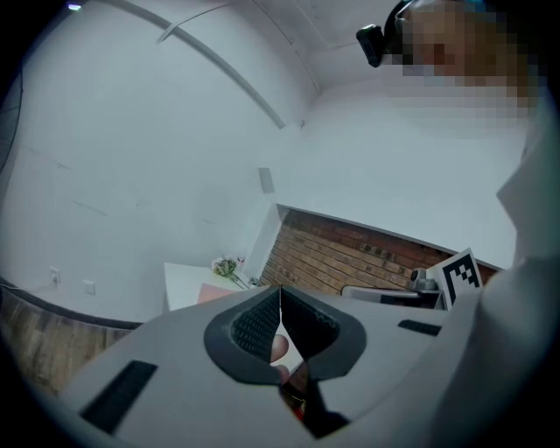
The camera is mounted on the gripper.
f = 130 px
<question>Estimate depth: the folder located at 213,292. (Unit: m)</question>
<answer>about 0.552 m</answer>
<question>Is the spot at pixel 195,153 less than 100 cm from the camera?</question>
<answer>yes</answer>
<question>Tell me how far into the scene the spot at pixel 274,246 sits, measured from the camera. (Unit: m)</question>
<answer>about 1.195 m</answer>
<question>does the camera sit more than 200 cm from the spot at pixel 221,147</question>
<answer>no</answer>
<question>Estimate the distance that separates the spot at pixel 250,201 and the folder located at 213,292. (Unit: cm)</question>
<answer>about 76.2 cm</answer>
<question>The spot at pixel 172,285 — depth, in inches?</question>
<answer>about 20.1 in</answer>
